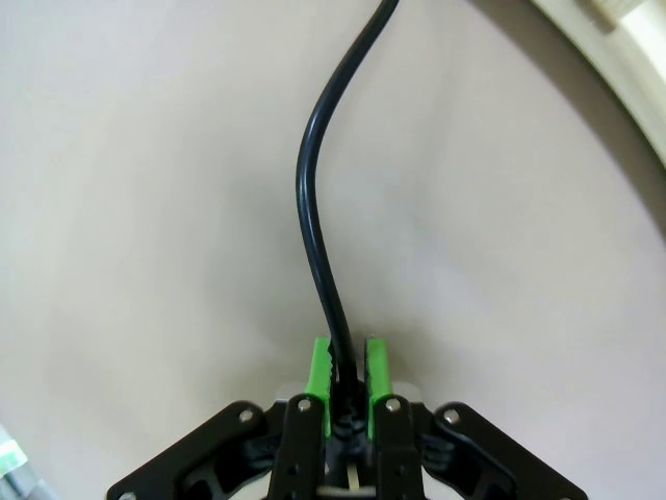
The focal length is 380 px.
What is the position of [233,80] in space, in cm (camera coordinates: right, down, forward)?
(-4.6, -8.2, 15.7)

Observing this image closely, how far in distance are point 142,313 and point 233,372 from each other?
5.3 centimetres

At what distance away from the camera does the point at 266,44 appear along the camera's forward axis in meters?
0.156

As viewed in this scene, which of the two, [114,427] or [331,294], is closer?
[331,294]

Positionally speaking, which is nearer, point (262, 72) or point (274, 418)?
point (274, 418)

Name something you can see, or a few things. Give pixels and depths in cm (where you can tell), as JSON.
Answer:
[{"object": "thin glossy black cable", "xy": [313, 208]}, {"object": "tan table", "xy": [157, 156], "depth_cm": 15.9}]

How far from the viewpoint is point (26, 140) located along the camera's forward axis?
15.9cm

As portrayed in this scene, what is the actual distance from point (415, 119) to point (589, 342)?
0.144 meters

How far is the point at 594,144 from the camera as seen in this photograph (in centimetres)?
15.7

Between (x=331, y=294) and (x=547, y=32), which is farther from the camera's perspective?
(x=547, y=32)

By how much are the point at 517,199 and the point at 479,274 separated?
0.040 m

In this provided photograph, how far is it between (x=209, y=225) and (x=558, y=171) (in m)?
0.167

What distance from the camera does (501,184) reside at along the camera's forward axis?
15.9 centimetres

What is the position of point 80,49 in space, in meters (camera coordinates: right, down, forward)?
(-0.145, -0.120, 0.157)

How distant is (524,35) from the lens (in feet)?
0.505

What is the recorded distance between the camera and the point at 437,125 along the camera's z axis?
0.517 ft

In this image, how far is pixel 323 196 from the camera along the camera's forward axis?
0.160 m

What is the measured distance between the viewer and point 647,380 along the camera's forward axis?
0.537 feet
